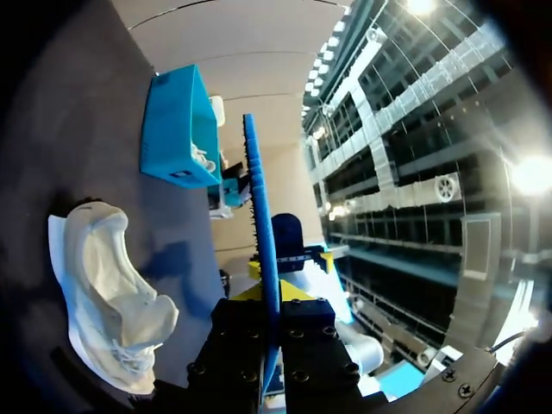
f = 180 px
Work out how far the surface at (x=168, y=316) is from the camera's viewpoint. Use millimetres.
That's 146 millimetres.
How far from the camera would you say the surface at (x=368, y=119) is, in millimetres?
4486 millimetres from the camera.
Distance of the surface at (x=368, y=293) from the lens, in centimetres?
Somewhere near 581.5 centimetres.
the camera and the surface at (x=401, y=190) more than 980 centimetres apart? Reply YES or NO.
NO.
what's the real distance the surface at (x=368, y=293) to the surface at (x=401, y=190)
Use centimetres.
roughly 411.7 centimetres
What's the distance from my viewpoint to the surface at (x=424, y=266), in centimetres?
Approximately 355.4 centimetres.
